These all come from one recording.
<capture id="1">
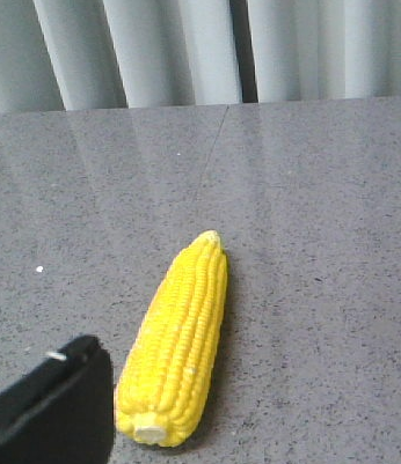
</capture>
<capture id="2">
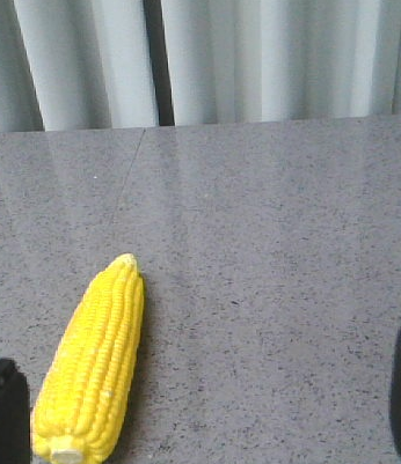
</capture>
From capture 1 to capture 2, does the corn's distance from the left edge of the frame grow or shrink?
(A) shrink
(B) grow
A
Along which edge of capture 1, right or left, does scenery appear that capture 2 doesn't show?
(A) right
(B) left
B
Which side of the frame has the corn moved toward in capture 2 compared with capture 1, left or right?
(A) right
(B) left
B
